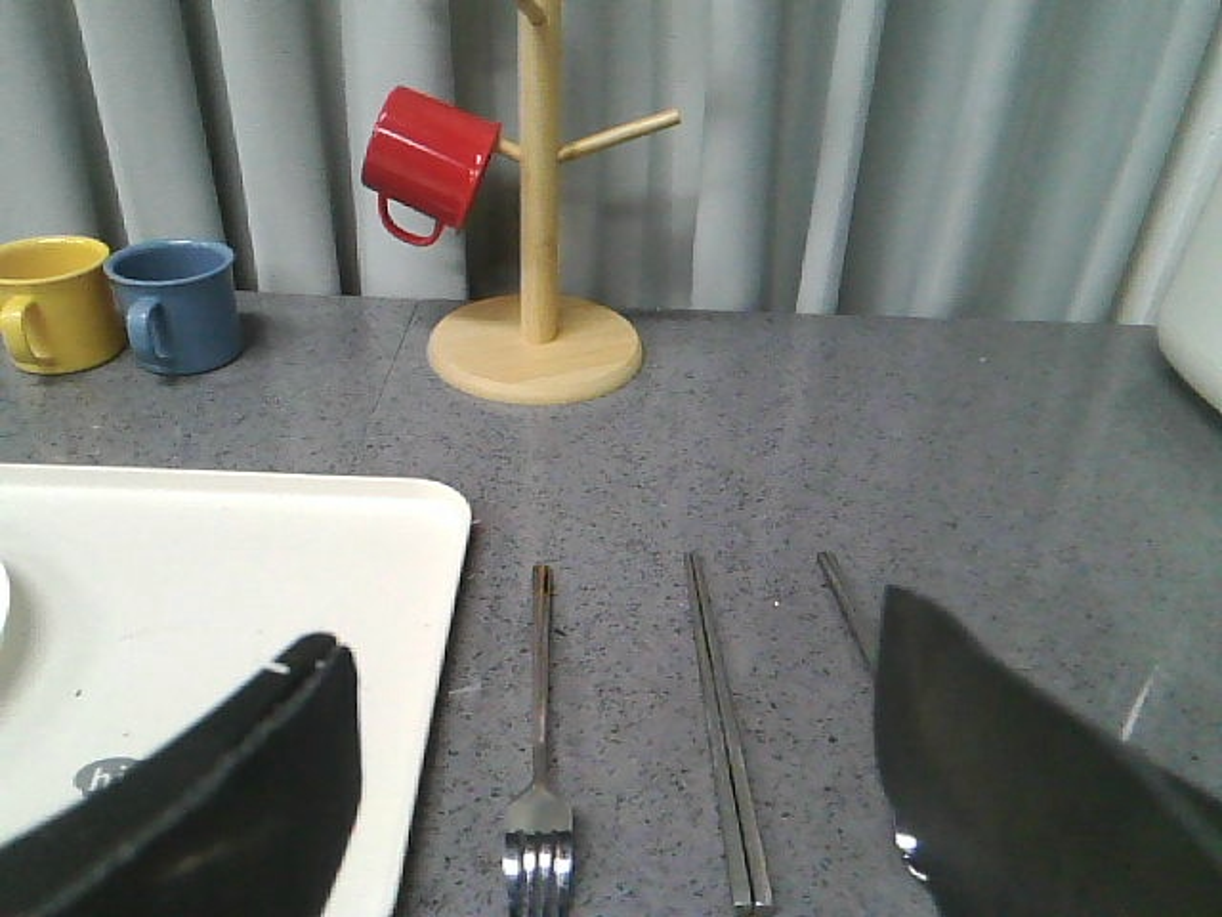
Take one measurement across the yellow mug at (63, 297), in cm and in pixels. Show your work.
Physical size ~ 9.3 cm
Opposite edges: (63, 237), (63, 371)
Apparent size = 371 - 237 = 134 px
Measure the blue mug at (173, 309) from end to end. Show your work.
Physical size ~ 9.1 cm
Opposite edges: (167, 239), (180, 372)
Apparent size = sqrt((180 - 167)**2 + (372 - 239)**2) = 134 px
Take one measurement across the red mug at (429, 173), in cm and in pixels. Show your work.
Physical size ~ 6.9 cm
Opposite edges: (367, 148), (477, 192)
Apparent size = sqrt((477 - 367)**2 + (192 - 148)**2) = 118 px
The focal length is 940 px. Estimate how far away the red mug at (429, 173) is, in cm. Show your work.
Distance = focal length * physical size / apparent size = 940 * 6.9 / 118 = 55.0 cm
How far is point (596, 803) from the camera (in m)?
0.356
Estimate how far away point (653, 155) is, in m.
0.694
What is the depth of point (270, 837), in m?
0.090
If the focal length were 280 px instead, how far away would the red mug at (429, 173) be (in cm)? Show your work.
Distance = focal length * physical size / apparent size = 280 * 6.9 / 118 = 16.4 cm
